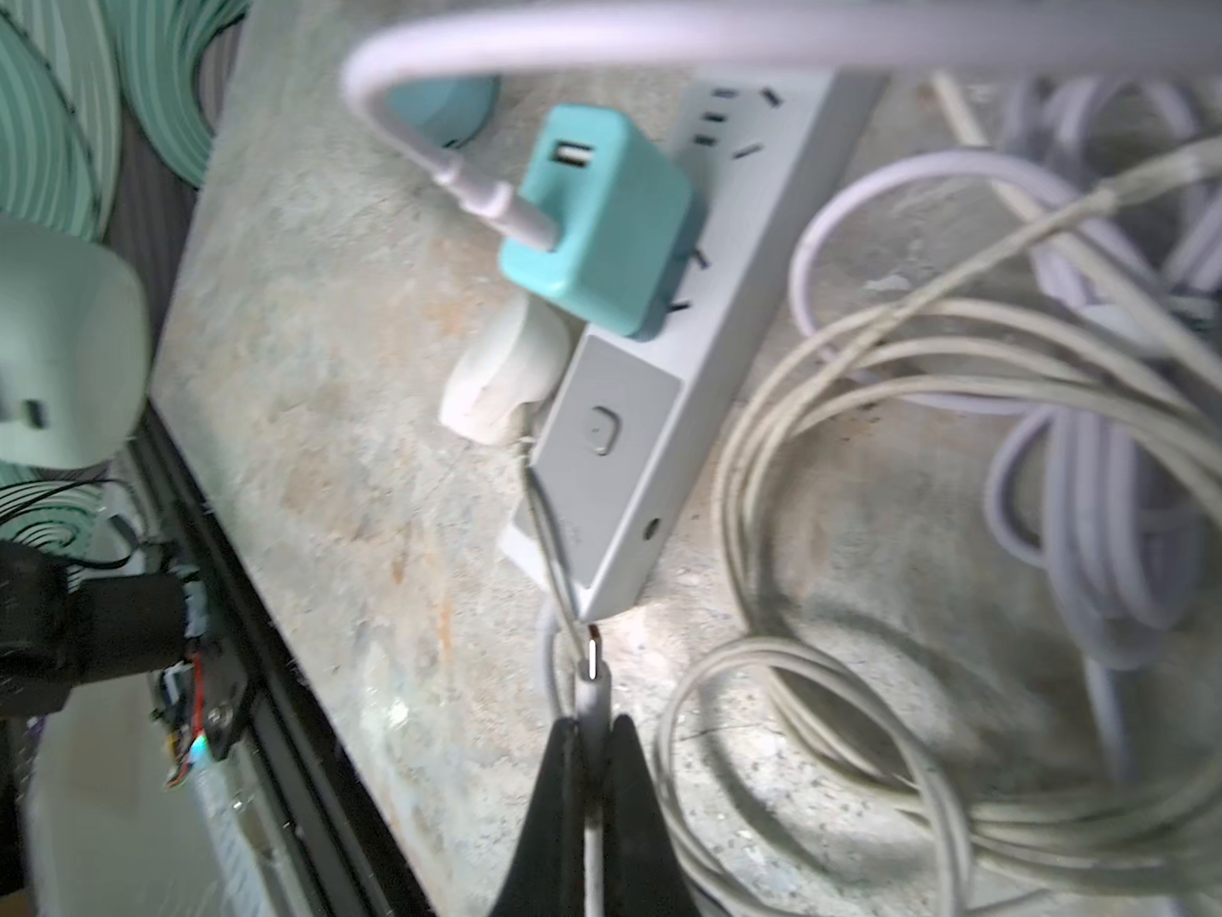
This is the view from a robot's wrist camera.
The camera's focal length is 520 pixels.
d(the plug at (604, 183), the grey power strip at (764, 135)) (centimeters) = 6
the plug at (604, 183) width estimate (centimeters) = 5
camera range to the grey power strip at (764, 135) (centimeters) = 14
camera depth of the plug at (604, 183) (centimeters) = 11
